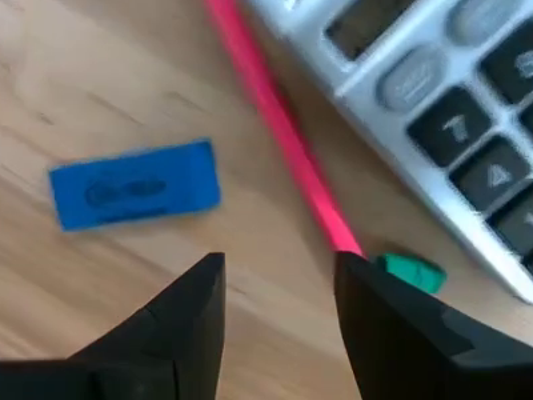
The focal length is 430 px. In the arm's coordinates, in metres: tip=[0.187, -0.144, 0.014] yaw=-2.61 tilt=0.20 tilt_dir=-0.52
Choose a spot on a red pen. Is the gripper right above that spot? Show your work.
Red pen: pixel (268, 102)
Going straight down, the gripper lands at: (286, 235)
Gap right in the image ≈ -0.007 m
Gap up in the image ≈ 0.041 m
Image right, in the arm's axes = (cos(yaw), sin(yaw)) = (cos(-2.61), sin(-2.61)) = (-0.862, -0.507)
Image up, in the arm's axes = (-sin(yaw), cos(yaw)) = (0.507, -0.862)
Move = gap right × image right + gap up × image up = -0.007 × (-0.862, -0.507) + 0.041 × (0.507, -0.862) = (0.027, -0.032) m
Target = tip + move = (0.187, -0.144) + (0.027, -0.032) = (0.214, -0.176) m
Length of the move = √(0.027² + (-0.032)²) = 0.042 m
Lined up (within 0.02 m)? 0.042 ≥ 0.02, so no
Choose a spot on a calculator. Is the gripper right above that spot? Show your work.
Calculator: pixel (503, 102)
Going straight down, the gripper lands at: (286, 235)
Gap right in the image ≈ 0.054 m
Gap up in the image ≈ 0.041 m
Image right, in the arm's axes = (cos(yaw), sin(yaw)) = (cos(-2.61), sin(-2.61)) = (-0.862, -0.507)
Image up, in the arm's axes = (-sin(yaw), cos(yaw)) = (0.507, -0.862)
Move = gap right × image right + gap up × image up = 0.054 × (-0.862, -0.507) + 0.041 × (0.507, -0.862) = (-0.026, -0.063) m
Target = tip + move = (0.187, -0.144) + (-0.026, -0.063) = (0.161, -0.207) m
Length of the move = √((-0.026)² + (-0.063)²) = 0.068 m
Lined up (within 0.02 m)? 0.068 ≥ 0.02, so no
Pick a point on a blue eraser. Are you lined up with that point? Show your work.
Blue eraser: pixel (136, 184)
Going straight down, the gripper lands at: (286, 235)
Gap right in the image ≈ -0.048 m
Gap up in the image ≈ 0.015 m
Image right, in the arm's axes = (cos(yaw), sin(yaw)) = (cos(-2.61), sin(-2.61)) = (-0.862, -0.507)
Image up, in the arm's axes = (-sin(yaw), cos(yaw)) = (0.507, -0.862)
Move = gap right × image right + gap up × image up = -0.048 × (-0.862, -0.507) + 0.015 × (0.507, -0.862) = (0.049, 0.011) m
Target = tip + move = (0.187, -0.144) + (0.049, 0.011) = (0.236, -0.133) m
Length of the move = √(0.049² + 0.011²) = 0.050 m
Lined up (within 0.02 m)? 0.050 ≥ 0.02, so no
